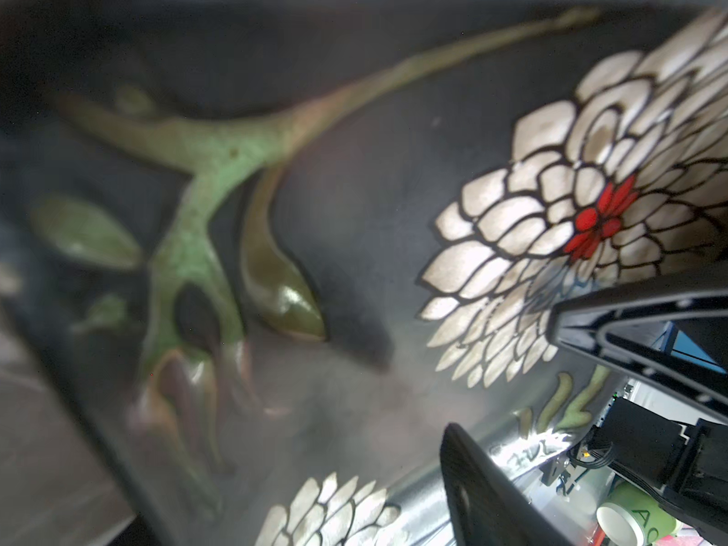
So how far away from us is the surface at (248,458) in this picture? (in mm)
Estimated at 94 mm.
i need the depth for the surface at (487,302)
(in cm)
11.0 cm.
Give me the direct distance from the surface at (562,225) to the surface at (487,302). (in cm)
It comes to 3.3 cm.
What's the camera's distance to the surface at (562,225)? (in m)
Somewhere near 0.104 m.
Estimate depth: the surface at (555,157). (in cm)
Close to 8.1 cm.
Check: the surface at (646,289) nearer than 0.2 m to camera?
Yes.
